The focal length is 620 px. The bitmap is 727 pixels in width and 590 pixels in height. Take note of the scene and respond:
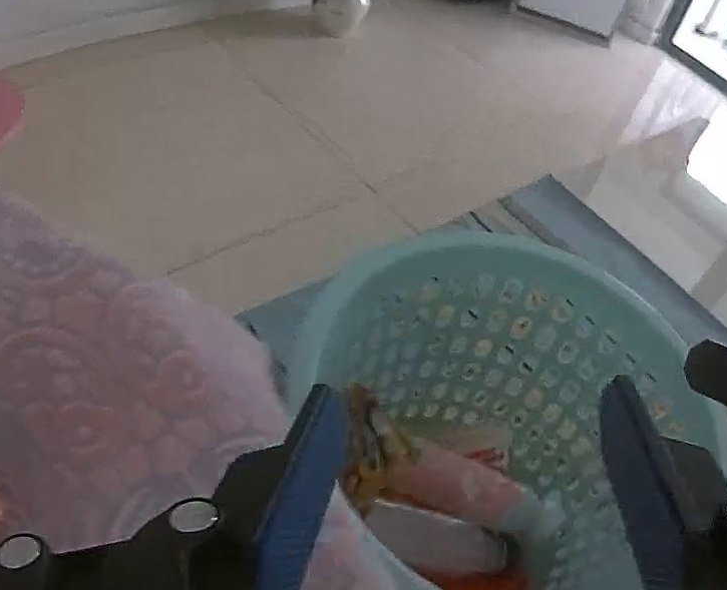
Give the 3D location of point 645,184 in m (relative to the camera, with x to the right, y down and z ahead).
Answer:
(0.486, -0.189, 0.983)

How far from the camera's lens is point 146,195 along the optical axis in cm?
126.1

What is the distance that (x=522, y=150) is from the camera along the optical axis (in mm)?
1670

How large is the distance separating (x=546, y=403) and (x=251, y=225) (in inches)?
36.10

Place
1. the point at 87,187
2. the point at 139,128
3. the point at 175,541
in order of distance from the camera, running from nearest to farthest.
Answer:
the point at 175,541
the point at 87,187
the point at 139,128

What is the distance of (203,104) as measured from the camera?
1.496 m

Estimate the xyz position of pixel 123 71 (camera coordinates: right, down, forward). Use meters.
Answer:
(-0.678, -0.586, 1.531)

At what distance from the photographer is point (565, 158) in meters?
1.692

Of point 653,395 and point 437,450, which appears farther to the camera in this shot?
point 437,450

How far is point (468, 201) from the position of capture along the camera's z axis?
4.815ft

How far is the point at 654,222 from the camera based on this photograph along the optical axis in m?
0.910

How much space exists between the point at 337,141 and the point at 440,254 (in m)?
1.180

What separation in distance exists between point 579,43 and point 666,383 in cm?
235.5

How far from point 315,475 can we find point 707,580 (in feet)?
0.203

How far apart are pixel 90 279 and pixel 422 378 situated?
29.3 centimetres

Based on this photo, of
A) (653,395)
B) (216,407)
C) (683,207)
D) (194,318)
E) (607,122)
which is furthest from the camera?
(607,122)

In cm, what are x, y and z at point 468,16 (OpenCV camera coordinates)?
(38.6, -108.9, 222.3)

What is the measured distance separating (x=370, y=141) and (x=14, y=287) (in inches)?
55.09

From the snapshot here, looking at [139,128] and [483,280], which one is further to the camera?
[139,128]

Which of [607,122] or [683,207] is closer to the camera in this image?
[683,207]

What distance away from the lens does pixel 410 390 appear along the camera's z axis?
18.07 inches

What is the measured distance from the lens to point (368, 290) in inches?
14.15

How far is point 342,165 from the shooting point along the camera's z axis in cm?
145.5
